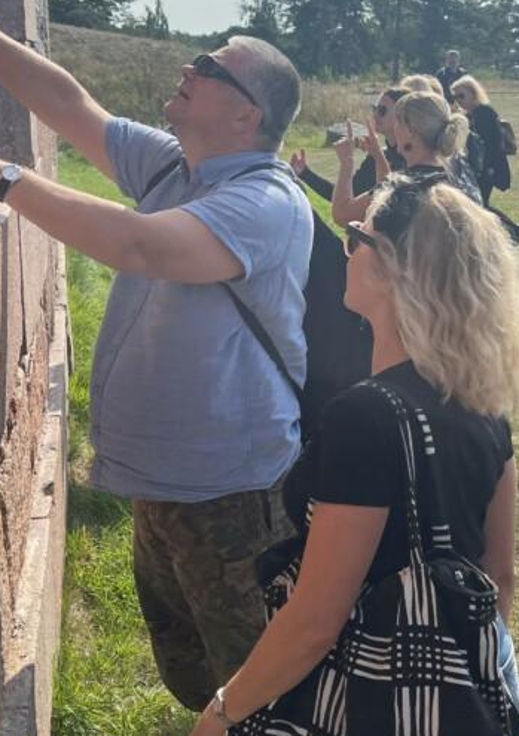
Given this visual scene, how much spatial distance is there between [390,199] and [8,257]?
34.6 inches

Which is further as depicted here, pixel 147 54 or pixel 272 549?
pixel 147 54

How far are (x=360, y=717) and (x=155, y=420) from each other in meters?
0.99

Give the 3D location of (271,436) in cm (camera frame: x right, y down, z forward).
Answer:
(3, 16, 289)

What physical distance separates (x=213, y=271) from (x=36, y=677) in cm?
110

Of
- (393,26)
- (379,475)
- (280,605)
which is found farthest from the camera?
(393,26)

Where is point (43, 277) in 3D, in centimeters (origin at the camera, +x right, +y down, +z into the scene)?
(-81, -34, 452)

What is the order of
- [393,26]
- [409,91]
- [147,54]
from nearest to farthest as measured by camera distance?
[409,91], [147,54], [393,26]

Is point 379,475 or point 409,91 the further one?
point 409,91

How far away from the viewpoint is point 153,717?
12.8 ft

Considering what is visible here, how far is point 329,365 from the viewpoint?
3506mm

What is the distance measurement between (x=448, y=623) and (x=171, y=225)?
93 cm

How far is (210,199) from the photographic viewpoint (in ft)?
8.30

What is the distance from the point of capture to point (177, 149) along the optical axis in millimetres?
3058

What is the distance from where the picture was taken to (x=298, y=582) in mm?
2038

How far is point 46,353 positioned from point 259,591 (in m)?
2.01

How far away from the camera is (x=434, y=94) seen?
5.50m

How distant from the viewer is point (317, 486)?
200 cm

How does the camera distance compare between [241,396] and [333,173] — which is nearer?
[241,396]

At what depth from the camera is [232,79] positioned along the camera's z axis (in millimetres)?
2761

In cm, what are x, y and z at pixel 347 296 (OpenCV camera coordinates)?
(17, -14, 232)

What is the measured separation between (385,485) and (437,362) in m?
0.25

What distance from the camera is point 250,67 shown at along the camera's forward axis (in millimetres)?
2768
